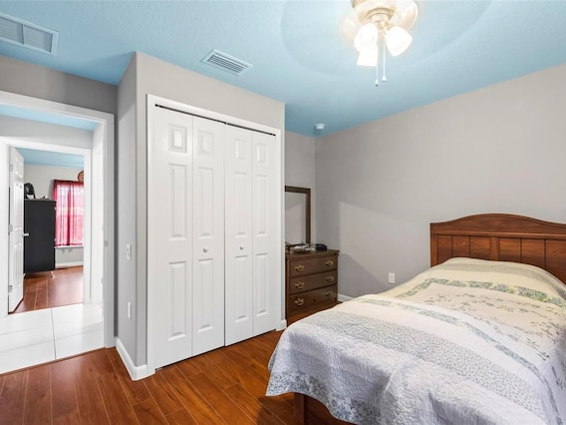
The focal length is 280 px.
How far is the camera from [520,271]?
2.07 meters

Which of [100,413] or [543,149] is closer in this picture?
[100,413]

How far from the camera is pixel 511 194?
2506 millimetres

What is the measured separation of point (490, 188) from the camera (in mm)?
2629

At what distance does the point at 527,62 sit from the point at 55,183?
27.5ft

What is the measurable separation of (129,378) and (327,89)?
2.94 metres

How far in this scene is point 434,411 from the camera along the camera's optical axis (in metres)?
0.98

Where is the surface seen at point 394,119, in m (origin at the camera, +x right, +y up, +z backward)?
(1.31, 1.10, -3.35)

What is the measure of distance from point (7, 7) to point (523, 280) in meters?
3.68

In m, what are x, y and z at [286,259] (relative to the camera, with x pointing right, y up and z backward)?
(0.04, -0.55, -3.28)

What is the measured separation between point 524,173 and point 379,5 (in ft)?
6.39

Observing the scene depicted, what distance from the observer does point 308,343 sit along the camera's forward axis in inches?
58.6

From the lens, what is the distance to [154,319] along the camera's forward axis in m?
2.11

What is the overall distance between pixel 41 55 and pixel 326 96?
238cm

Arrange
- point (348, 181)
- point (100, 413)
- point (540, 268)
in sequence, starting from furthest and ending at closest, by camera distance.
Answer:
point (348, 181) → point (540, 268) → point (100, 413)

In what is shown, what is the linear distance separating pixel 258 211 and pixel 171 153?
986 millimetres

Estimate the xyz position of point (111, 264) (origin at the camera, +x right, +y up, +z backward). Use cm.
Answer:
(-157, -48, -254)

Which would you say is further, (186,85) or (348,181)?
(348,181)

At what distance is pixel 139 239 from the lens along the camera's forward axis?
206 centimetres

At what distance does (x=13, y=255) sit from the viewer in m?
3.44

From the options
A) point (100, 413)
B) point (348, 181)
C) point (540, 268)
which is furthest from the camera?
point (348, 181)

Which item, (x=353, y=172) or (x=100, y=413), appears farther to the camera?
(x=353, y=172)

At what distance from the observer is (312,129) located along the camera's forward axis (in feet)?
12.8
